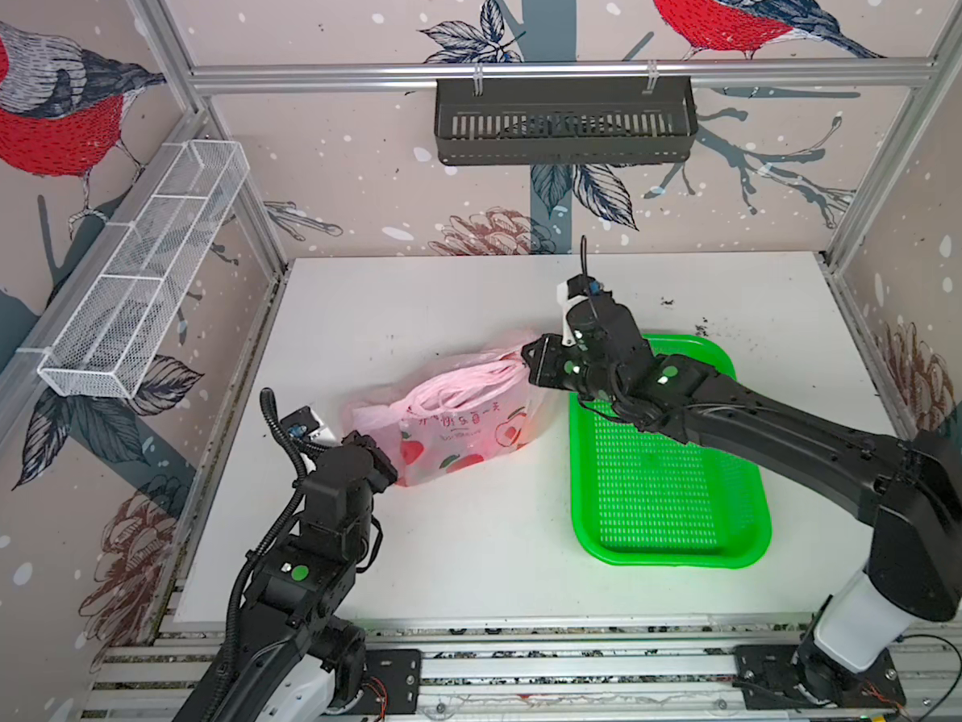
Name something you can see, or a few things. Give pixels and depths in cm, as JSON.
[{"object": "black hanging wire basket", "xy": [504, 123], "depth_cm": 110.3}, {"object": "white wire mesh shelf", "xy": [138, 275], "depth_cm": 79.4}]
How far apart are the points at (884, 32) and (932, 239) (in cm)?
34.7
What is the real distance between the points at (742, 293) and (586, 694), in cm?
79.4
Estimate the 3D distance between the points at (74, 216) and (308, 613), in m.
0.591
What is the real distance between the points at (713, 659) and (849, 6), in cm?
98.1
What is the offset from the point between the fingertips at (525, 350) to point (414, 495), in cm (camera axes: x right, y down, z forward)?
-17.0, 22.9, 7.9
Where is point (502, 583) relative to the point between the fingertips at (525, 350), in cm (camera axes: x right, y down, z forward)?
-3.2, 32.9, 0.4
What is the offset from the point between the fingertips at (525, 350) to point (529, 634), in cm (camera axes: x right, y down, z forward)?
0.6, 38.9, -1.8
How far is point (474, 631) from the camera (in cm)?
81.2
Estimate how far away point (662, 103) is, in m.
0.960
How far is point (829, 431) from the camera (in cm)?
50.8
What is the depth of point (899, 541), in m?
0.445
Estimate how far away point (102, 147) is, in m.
0.804
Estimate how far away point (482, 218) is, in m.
1.224
